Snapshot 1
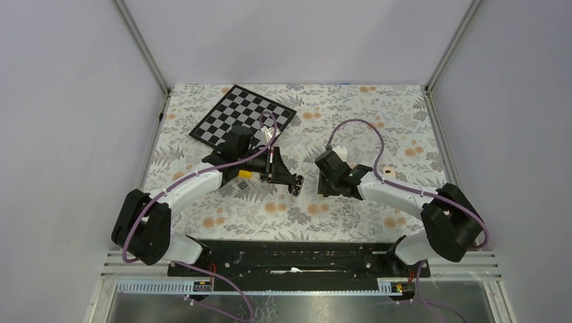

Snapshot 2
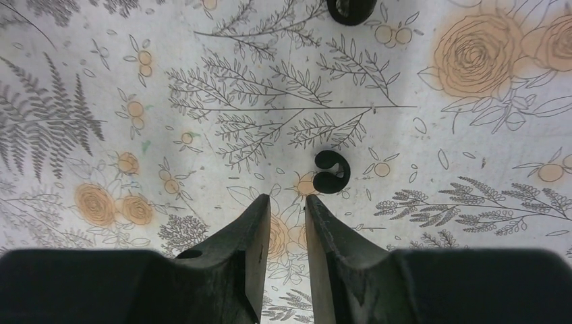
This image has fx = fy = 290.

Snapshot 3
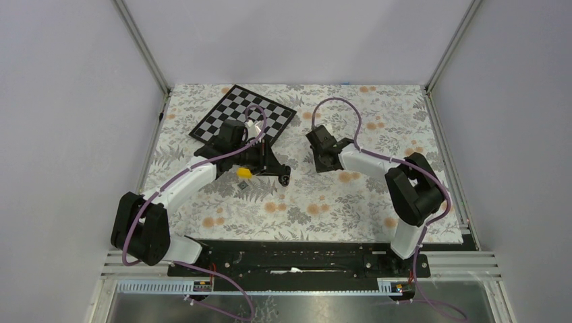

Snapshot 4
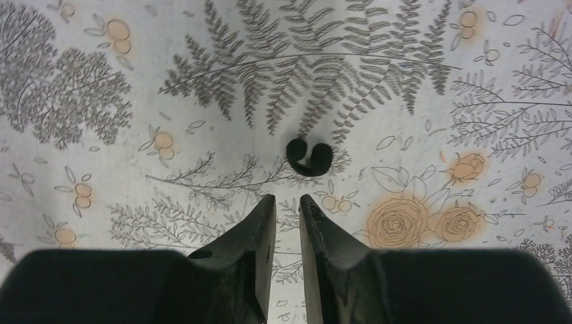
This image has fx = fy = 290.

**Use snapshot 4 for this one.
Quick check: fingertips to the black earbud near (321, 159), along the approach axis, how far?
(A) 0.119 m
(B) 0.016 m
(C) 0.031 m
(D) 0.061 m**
C

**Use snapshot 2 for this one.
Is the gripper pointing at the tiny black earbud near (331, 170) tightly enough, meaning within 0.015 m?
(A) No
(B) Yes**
A

